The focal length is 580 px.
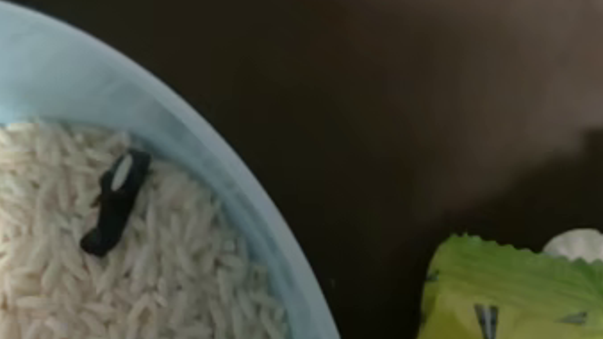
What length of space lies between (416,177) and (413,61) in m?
0.022

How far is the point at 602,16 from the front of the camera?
10.9cm

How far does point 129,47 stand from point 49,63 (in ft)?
0.116

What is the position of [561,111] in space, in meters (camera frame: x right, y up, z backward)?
(0.048, 0.011, -0.110)

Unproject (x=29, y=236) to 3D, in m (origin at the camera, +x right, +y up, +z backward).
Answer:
(-0.050, -0.012, -0.104)

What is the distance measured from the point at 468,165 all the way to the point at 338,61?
0.104 ft

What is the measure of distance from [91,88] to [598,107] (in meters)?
0.089

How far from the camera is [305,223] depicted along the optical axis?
11.4 centimetres

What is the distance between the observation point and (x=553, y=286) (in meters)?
0.080

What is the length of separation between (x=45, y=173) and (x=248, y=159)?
3.9 cm

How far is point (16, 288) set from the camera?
0.337 ft

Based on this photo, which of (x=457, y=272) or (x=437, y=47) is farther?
(x=437, y=47)

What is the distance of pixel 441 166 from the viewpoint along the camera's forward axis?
4.39 inches

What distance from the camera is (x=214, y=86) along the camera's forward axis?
4.58 inches

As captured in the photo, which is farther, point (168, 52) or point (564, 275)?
point (168, 52)

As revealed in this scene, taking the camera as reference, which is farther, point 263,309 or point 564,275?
point 263,309

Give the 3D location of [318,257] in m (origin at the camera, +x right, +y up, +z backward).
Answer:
(0.003, -0.017, -0.114)

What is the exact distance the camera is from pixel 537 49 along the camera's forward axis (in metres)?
0.110

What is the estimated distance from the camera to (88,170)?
10.7 centimetres

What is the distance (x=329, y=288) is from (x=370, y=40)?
49mm

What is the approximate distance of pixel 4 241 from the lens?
10.4cm
